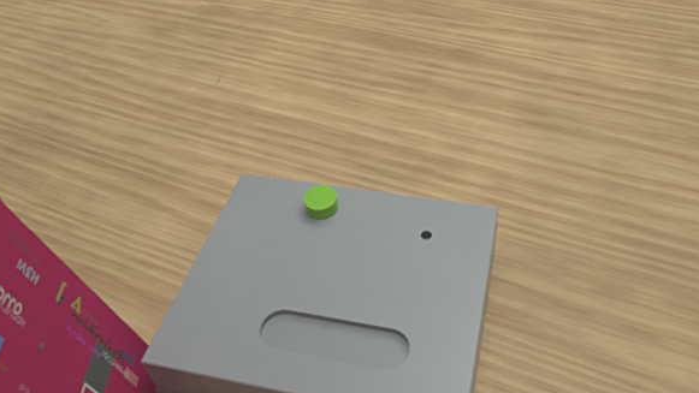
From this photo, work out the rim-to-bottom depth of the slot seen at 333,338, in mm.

3

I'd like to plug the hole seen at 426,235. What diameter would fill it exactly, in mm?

5

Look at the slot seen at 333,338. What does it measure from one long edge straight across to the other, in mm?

18

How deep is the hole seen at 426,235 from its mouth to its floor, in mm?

5

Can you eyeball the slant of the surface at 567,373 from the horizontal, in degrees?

0

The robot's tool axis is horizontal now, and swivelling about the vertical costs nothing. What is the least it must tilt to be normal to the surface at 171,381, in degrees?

0

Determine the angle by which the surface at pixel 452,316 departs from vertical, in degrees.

90

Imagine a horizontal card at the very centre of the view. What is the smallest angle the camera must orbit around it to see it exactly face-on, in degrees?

42

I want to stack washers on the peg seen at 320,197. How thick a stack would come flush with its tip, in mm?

7

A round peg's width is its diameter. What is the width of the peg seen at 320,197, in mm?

16

